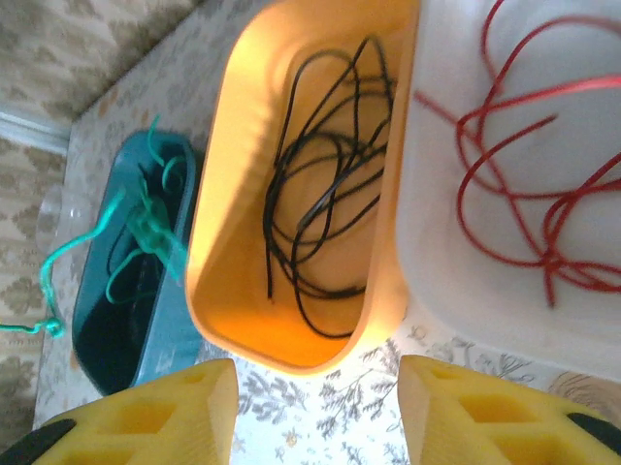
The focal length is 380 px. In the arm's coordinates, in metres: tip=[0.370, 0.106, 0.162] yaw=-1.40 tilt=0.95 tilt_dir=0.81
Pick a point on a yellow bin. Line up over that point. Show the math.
Yellow bin: pixel (262, 329)
Going straight down, the gripper lands at: (491, 353)
Error right in the image ≈ -0.144 m
Error up in the image ≈ 0.016 m
Image right, in the arm's axes = (cos(yaw), sin(yaw)) = (cos(-1.40), sin(-1.40)) = (0.170, -0.985)
Image up, in the arm's axes = (-sin(yaw), cos(yaw)) = (0.985, 0.170)
Move = error right · image right + error up · image up = -0.144 · (0.170, -0.985) + 0.016 · (0.985, 0.170) = (-0.009, 0.145) m
Goal = tip + move = (0.370, 0.106) + (-0.009, 0.145) = (0.361, 0.251) m
Length of the move = √((-0.009)² + 0.145²) = 0.145 m
Already lined up (within 0.02 m)? 0.145 ≥ 0.02, so no
